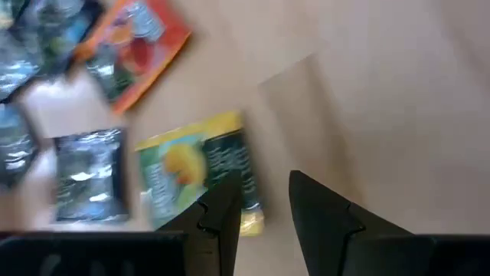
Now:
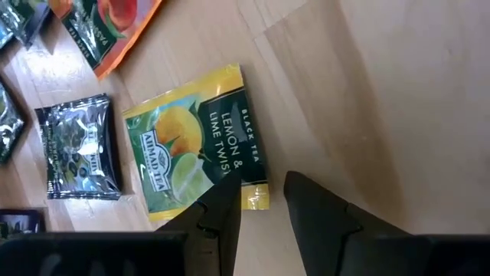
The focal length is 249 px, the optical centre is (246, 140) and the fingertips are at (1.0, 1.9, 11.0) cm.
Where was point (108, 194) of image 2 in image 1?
[114, 218]
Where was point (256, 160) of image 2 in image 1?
[252, 190]
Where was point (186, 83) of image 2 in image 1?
[192, 124]
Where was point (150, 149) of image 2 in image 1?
[157, 178]
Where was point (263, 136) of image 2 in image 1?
[258, 170]
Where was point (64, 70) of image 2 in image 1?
[83, 105]
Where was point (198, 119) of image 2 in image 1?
[202, 155]
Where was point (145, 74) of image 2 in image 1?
[156, 113]
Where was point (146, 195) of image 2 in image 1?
[152, 220]
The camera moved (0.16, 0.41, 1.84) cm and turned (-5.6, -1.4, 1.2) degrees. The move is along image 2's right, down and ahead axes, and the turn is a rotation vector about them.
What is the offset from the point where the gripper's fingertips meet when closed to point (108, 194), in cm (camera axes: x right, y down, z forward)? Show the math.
Match in image 1: (114, 218)
Lens distortion: small
Without the rotation = (114, 218) rotated by (5.6, 1.4, -1.2) degrees = (126, 194)
Parallax in x = 126 - 108 = 18 px
Pixels from centre = 126 - 246 = -120 px
Depth = (focal length × move right - pixels from centre × move ahead) / parallax = (249 × 0.16 - (-120) × 1.84) / 18 = (39.84 - (-220.8)) / 18 = 260.64 / 18 = 14.5 cm
Right of the camera = (x - centre x) × depth / focal length = (108 - 246) × 14.5 / 249 = -8.0 cm
Down from the camera = (y - centre y) × depth / focal length = (194 - 140) × 14.5 / 249 = 3.1 cm
From the fingertips = (right, down, depth) - fingertips = (-8.0, 3.1, 14.5) - (1.0, 1.9, 11.0) = (-9.0, 1.2, 3.5) cm
Would closing now pinch that exact spot? no
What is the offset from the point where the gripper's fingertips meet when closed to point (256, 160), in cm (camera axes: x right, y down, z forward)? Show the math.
Match in image 1: (252, 190)
Lens distortion: small
Without the rotation = (252, 190) rotated by (5.6, 1.4, -1.2) degrees = (259, 165)
Parallax in y = 165 - 160 = 5 px, too small to triangulate
Estimated depth ≈ 10.1 cm
Right of the camera = (x - centre x) × depth / focal length = (256 - 246) × 10.1 / 249 = 0.4 cm
Down from the camera = (y - centre y) × depth / focal length = (160 - 140) × 10.1 / 249 = 0.8 cm
From the fingertips = (right, down, depth) - fingertips = (0.4, 0.8, 10.1) - (1.0, 1.9, 11.0) = (-0.6, -1.1, -0.9) cm
Would closing now pinch that exact spot? maybe
